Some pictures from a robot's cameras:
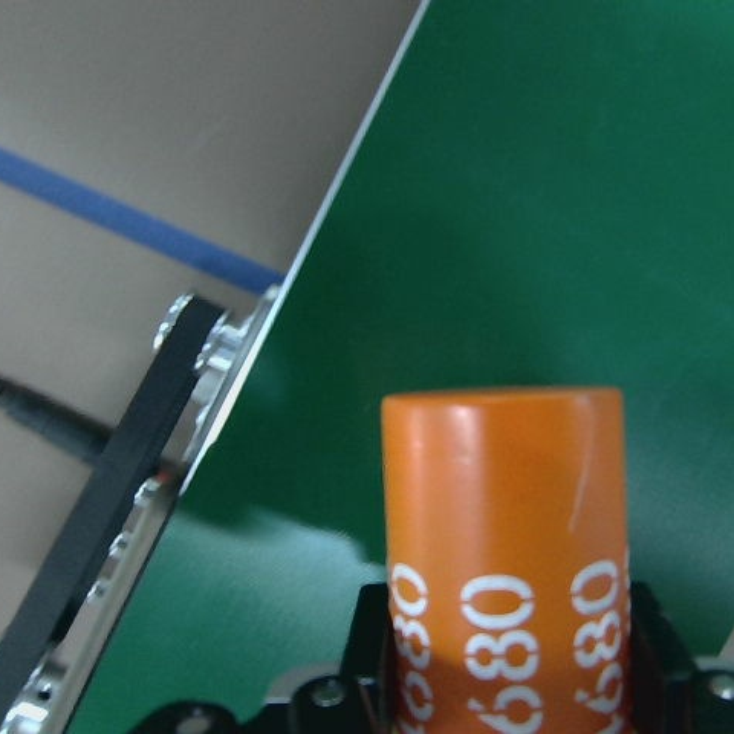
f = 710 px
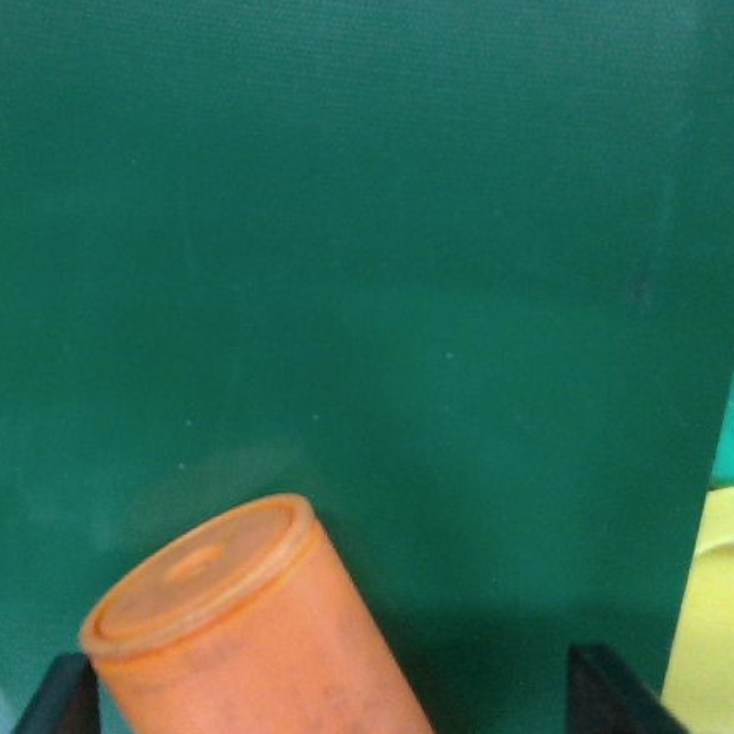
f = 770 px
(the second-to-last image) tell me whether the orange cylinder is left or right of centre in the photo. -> right
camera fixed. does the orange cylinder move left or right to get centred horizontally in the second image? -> right
